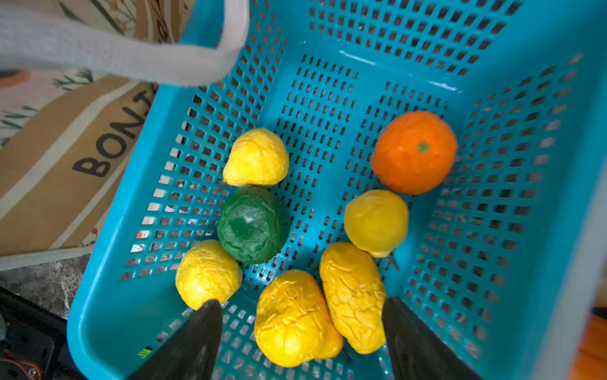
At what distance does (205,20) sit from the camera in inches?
5.87

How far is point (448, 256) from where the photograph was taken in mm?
178

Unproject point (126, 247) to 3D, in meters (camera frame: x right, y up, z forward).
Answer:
(-0.130, -0.040, 0.155)

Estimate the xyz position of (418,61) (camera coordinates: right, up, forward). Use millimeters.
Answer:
(116, 119, 213)

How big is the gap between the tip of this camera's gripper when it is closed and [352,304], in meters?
0.094

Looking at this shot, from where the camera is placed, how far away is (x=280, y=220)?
7.38 inches

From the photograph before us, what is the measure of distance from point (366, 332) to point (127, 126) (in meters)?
0.245

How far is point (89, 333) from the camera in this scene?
0.146 m

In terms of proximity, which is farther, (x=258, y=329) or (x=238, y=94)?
(x=238, y=94)

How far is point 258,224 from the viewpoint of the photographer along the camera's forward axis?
0.597ft

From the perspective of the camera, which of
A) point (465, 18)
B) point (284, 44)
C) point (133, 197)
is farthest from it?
point (284, 44)

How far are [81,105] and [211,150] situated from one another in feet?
0.279

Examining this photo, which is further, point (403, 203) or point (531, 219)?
point (403, 203)

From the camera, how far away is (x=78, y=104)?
13.7 centimetres

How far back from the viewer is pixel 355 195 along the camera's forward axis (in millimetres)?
227

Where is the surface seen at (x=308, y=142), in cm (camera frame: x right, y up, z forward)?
(0.6, 4.8, 23.6)

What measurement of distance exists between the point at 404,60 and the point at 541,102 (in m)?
0.113

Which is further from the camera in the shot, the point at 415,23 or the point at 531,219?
the point at 415,23

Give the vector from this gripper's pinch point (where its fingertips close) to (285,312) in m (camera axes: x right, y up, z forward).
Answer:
(-0.013, -0.042, 0.074)

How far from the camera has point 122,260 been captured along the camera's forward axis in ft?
0.510

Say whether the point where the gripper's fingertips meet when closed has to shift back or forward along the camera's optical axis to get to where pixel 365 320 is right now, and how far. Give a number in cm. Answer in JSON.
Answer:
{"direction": "forward", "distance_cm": 7.4}

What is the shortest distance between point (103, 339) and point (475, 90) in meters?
0.371

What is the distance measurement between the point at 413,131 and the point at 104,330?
272 mm

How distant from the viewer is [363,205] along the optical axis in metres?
0.179

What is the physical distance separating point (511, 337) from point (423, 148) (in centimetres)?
12.0

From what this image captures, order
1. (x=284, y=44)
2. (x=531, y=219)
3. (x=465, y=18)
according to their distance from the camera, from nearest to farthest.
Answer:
1. (x=531, y=219)
2. (x=465, y=18)
3. (x=284, y=44)

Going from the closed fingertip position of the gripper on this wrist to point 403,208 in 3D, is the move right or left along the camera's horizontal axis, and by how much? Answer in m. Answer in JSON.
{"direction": "right", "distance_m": 0.084}
